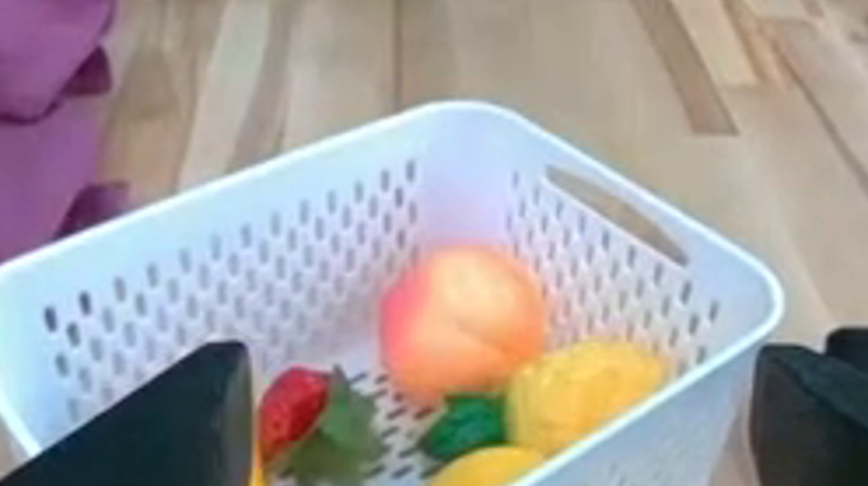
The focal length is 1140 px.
Determine the physical width of the peach-orange ball.
A: 100 millimetres B: 55 millimetres C: 30 millimetres
=> B
What distance is the peach-orange ball from the camera at?
A: 367 millimetres B: 760 millimetres
=> A
